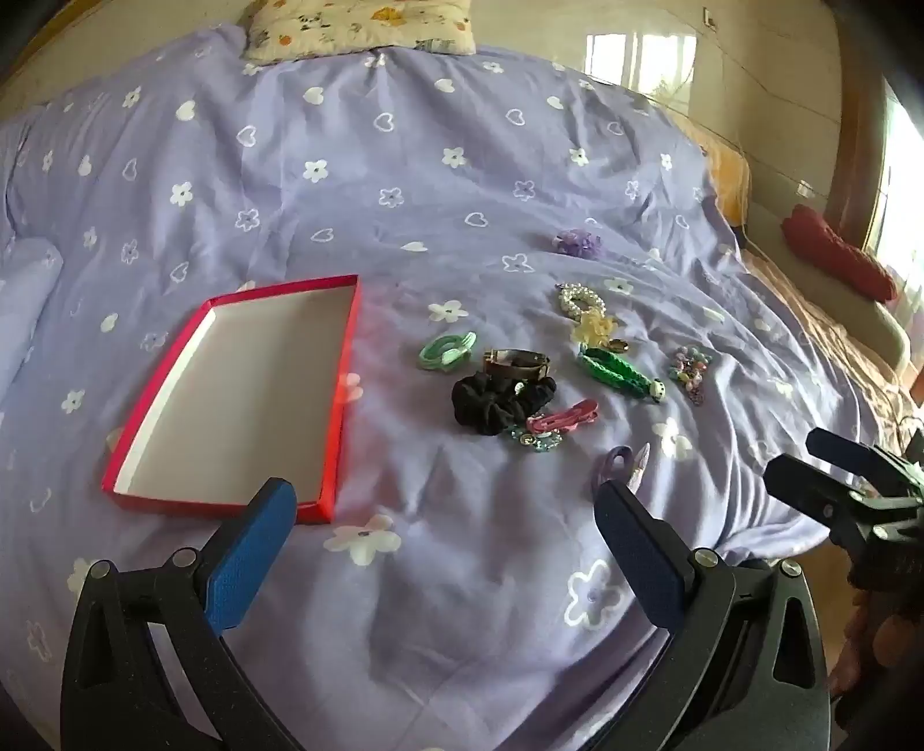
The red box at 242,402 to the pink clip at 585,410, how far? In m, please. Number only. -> 0.292
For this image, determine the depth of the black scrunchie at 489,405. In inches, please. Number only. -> 10.1
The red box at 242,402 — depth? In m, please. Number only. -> 0.285
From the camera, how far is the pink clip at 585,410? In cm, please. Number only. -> 25.9
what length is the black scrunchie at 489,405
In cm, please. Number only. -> 6.8
